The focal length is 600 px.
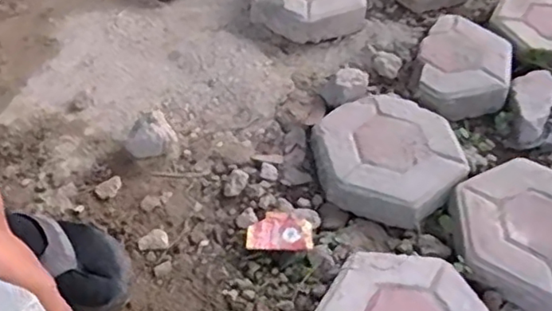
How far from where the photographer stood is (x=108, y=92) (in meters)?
0.953

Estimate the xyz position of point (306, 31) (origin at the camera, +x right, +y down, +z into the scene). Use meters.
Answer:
(0.052, -0.212, 1.026)

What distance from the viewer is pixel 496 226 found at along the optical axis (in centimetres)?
78.6

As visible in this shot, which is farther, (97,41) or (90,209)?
(97,41)

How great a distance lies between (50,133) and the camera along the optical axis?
889 mm

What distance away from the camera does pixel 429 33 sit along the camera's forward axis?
3.432 feet

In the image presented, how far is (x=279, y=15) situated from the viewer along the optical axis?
102.0 centimetres

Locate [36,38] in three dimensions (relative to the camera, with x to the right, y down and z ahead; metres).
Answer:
(-0.427, -0.208, 1.059)

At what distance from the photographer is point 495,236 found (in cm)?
78.0

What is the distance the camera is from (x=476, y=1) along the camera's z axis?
117.2 centimetres

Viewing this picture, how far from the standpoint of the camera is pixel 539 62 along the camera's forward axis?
3.455 ft

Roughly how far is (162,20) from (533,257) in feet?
2.379

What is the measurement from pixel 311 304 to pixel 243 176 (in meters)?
0.209

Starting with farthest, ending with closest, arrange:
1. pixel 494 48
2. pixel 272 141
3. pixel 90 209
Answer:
pixel 494 48 → pixel 272 141 → pixel 90 209

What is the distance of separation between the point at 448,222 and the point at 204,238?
0.333 metres

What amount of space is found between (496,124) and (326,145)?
310mm

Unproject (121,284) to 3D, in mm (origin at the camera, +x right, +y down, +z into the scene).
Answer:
(-184, 153, 714)

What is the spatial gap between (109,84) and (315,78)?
33.4 cm

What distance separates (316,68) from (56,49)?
454 mm

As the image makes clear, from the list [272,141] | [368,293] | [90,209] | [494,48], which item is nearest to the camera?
[368,293]

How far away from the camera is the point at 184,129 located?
0.912 meters

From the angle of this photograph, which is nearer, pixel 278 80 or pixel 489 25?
pixel 278 80

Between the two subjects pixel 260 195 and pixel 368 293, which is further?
pixel 260 195
